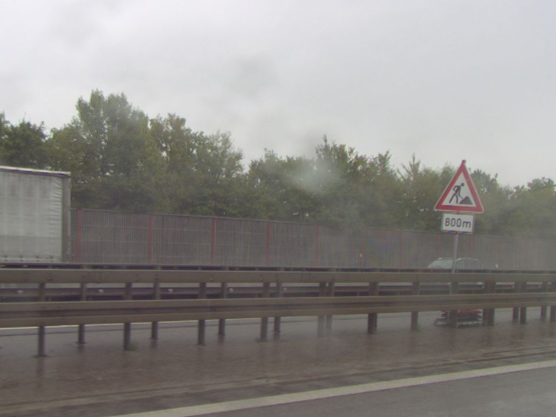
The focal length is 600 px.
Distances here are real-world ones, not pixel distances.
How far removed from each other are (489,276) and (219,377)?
8274mm

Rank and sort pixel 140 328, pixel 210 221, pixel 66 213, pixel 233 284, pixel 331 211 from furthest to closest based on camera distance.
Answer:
pixel 331 211
pixel 210 221
pixel 66 213
pixel 233 284
pixel 140 328

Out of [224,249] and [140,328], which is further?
[224,249]

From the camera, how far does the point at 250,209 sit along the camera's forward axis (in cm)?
3732

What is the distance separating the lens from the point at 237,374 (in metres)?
7.37

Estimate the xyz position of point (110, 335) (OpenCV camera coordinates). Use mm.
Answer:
(-2629, 1918, 9101)

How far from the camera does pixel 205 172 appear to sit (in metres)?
36.2

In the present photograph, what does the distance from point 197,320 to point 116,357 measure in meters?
1.77

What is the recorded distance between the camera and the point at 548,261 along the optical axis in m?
13.4

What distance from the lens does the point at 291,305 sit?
1027 cm

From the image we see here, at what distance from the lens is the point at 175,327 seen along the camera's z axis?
10.4 m

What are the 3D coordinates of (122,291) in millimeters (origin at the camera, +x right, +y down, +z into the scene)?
(-2544, 1298, 9607)

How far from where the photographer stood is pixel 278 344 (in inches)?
383

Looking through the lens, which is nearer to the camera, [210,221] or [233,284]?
[233,284]

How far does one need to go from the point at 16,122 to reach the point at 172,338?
2763 cm

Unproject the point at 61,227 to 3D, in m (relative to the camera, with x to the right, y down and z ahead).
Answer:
(-7.21, 0.54, 19.29)

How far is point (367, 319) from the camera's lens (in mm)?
12048

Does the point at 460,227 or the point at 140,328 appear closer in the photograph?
the point at 140,328

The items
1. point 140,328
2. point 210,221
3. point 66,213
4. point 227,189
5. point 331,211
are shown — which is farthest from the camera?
point 331,211

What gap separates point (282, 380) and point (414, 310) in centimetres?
728

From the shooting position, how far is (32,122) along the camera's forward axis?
27.9m

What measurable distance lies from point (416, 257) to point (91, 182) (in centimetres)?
1116

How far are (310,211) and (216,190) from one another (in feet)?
23.0
